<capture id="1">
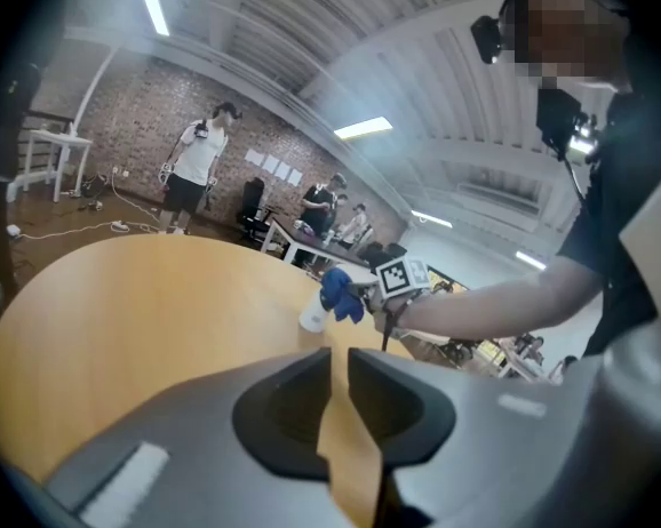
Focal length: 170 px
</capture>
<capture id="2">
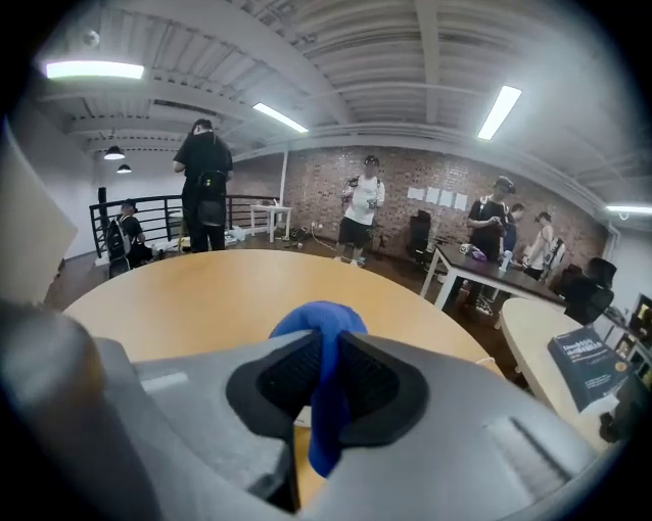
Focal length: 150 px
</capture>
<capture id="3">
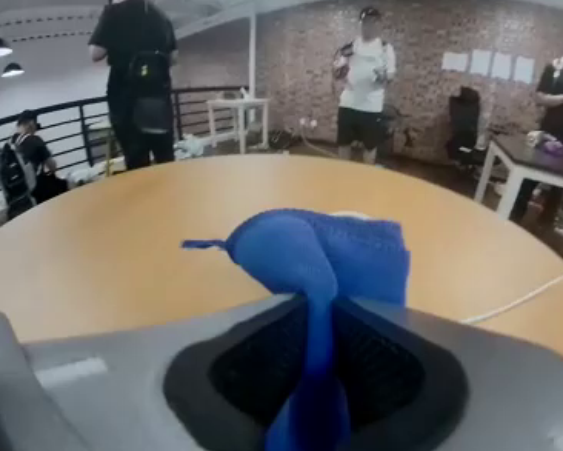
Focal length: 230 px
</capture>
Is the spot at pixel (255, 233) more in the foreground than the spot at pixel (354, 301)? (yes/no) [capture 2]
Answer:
no
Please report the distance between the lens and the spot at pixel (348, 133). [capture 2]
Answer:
The range from the camera to the spot at pixel (348, 133) is 2.628 m.
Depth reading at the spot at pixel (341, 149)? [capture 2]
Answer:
The distance from the camera to the spot at pixel (341, 149) is 2.978 m.
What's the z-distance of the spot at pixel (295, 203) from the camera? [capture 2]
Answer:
By my estimate, the spot at pixel (295, 203) is 3.952 m from the camera.
